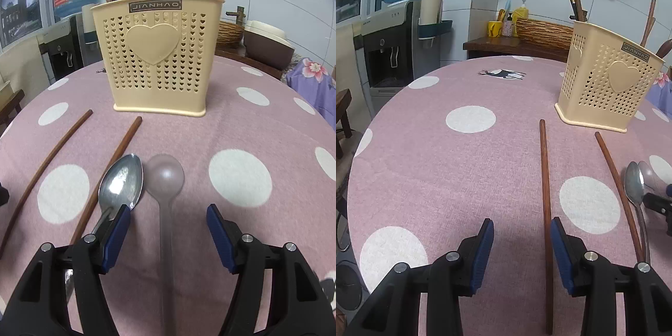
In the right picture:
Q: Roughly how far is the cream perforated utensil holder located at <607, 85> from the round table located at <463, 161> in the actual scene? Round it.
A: 21 centimeters
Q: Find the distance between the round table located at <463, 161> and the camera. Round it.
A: 19 centimeters
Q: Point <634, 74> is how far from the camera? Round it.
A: 18 centimeters
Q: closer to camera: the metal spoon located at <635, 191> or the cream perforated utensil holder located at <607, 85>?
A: the metal spoon
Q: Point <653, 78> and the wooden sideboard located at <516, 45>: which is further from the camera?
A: the wooden sideboard located at <516, 45>
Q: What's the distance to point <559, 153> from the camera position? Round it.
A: 21 centimeters
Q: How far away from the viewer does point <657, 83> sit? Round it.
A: 54 centimeters
